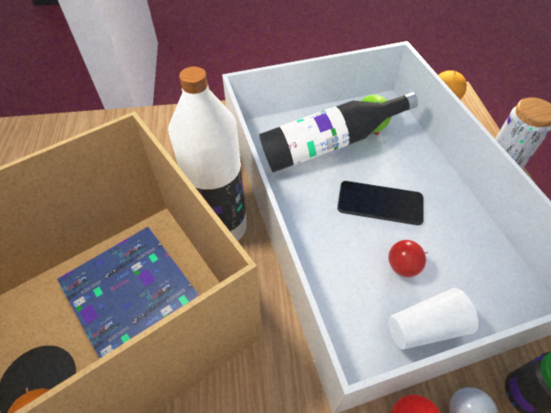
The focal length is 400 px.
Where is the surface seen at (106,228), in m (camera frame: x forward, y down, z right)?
(0.679, 0.037, -0.281)

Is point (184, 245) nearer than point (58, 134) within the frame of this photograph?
Yes

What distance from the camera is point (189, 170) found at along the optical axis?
543 mm

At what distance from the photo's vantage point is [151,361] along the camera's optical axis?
42.3 centimetres

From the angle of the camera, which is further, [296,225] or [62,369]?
[296,225]

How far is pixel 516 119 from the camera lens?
2.330 feet

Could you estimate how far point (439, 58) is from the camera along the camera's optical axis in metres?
2.301

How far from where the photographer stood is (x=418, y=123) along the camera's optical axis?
34.34 inches

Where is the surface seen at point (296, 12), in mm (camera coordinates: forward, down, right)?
(2603, -1248, 135)

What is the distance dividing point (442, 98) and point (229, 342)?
1.953 ft

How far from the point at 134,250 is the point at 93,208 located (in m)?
0.091

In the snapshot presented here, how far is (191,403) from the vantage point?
54.6cm

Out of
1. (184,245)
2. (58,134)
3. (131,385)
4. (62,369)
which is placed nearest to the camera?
(131,385)

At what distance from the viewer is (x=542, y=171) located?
178.7 cm

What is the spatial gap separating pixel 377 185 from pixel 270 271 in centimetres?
27.1

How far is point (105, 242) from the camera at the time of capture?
2.279 ft

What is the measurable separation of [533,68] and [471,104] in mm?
1756
